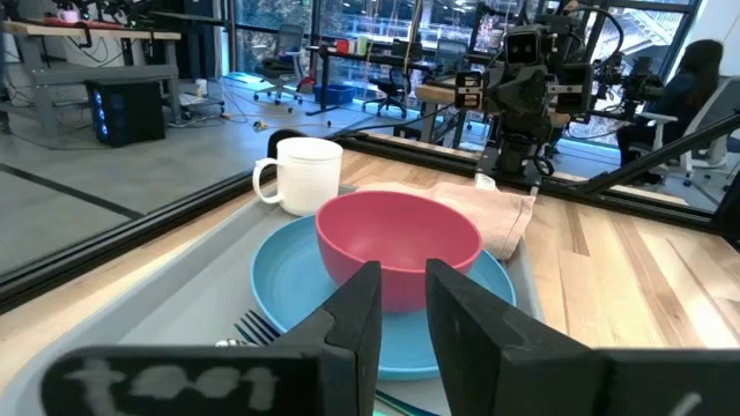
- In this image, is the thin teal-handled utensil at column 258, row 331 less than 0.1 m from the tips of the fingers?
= No
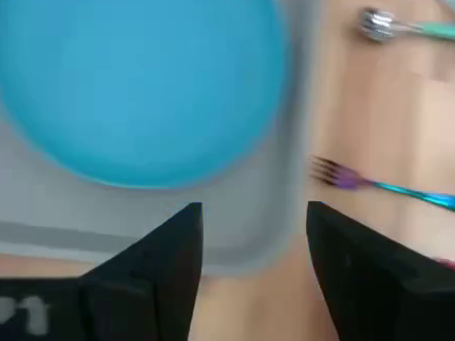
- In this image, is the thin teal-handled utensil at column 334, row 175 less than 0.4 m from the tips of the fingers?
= Yes
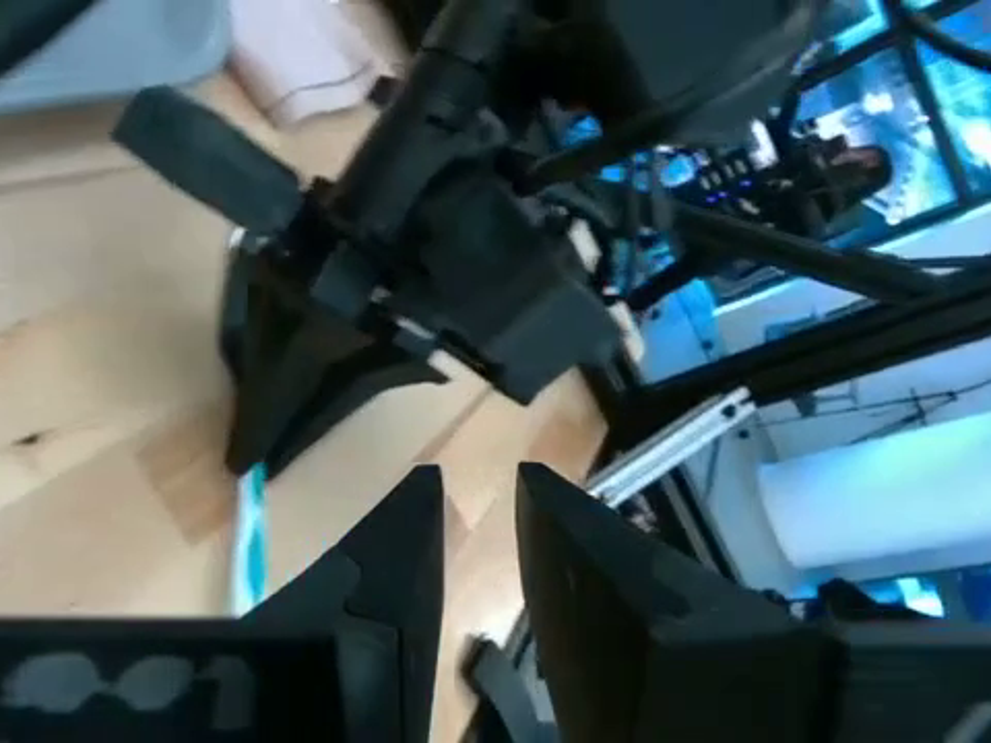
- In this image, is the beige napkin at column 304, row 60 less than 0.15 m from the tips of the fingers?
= No
